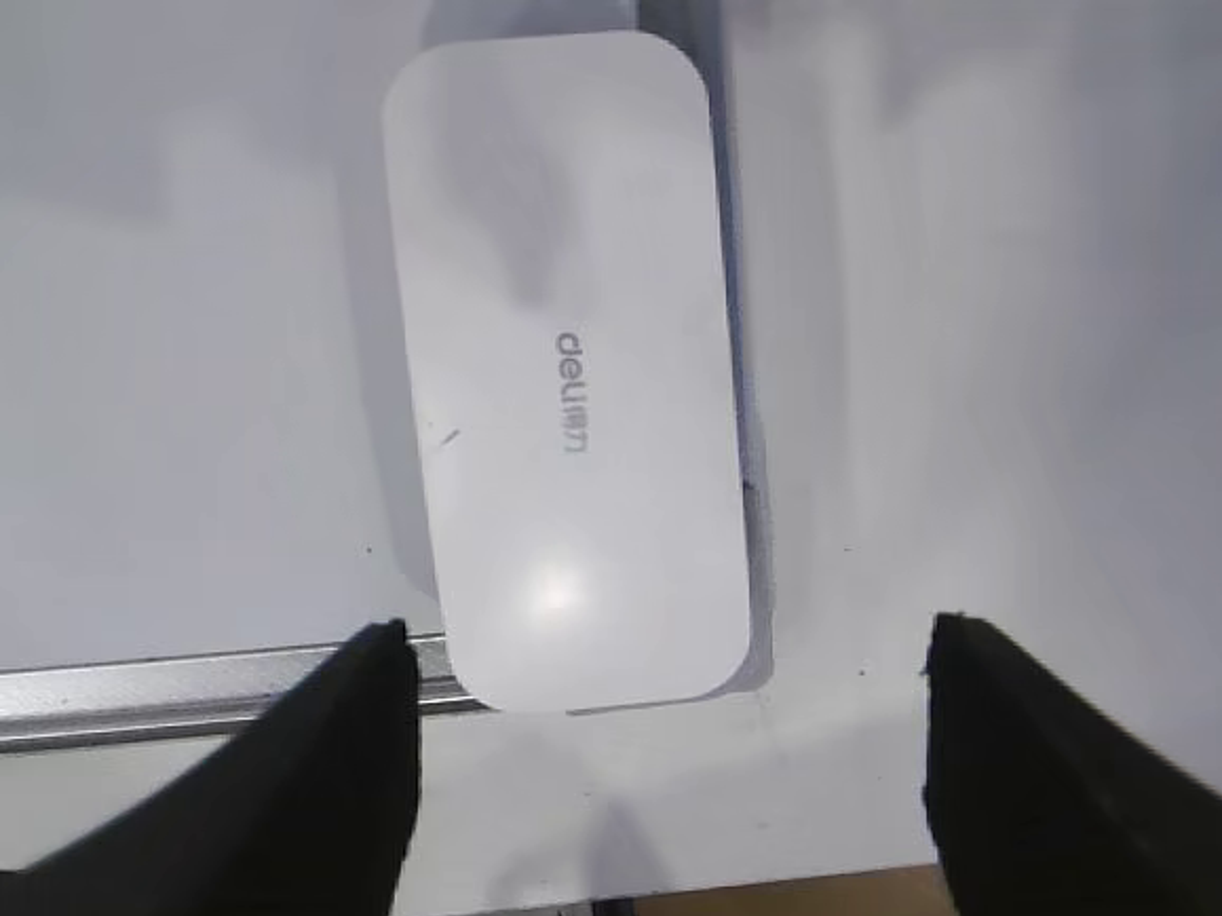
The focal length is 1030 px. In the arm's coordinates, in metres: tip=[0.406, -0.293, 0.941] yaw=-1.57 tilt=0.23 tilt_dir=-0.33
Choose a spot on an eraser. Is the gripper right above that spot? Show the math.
Eraser: pixel (566, 380)
Where the gripper would land: (629, 508)
Offset right in the image ≈ -0.012 m
Offset up in the image ≈ 0.025 m
Image right, in the arm's axes = (cos(yaw), sin(yaw)) = (cos(-1.57), sin(-1.57)) = (0.001, -1.000)
Image up, in the arm's axes = (-sin(yaw), cos(yaw)) = (1.000, 0.001)
Move = offset right × image right + offset up × image up = -0.012 × (0.001, -1.000) + 0.025 × (1.000, 0.001) = (0.025, 0.012) m
Goal = tip + move = (0.406, -0.293) + (0.025, 0.012) = (0.431, -0.281) m
Length of the move = √(0.025² + 0.012²) = 0.028 m
Lined up (within 0.02 m)? 0.028 ≥ 0.02, so no
